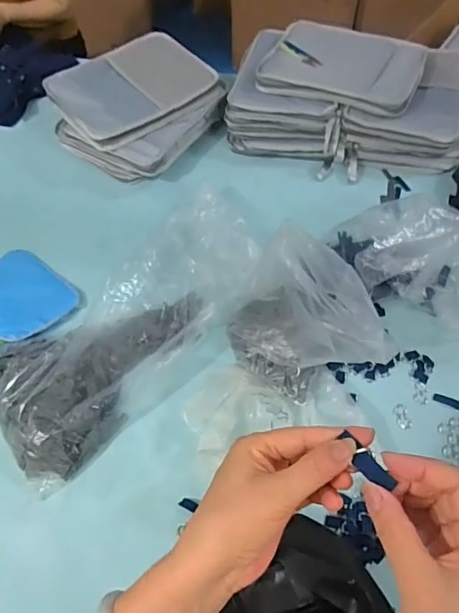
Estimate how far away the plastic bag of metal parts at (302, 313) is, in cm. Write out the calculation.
Opposite edges: (254, 269), (393, 357)
Actual size ≈ 22.7 cm
Size in the image = sqrt((393 - 254)^2 + (357 - 269)^2) = 165 px
Focal length ≈ 470 px
Distance from the camera = focal length * actual size / size in the image = 470 * 22.7 / 165 = 64.7 cm
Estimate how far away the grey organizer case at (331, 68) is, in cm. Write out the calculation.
Opposite edges: (268, 53), (419, 84)
Actual size ≈ 31.7 cm
Size in the image = sqrt((419 - 268)^2 + (84 - 53)^2) = 154 px
Distance from the camera = focal length * actual size / size in the image = 470 * 31.7 / 154 = 96.7 cm
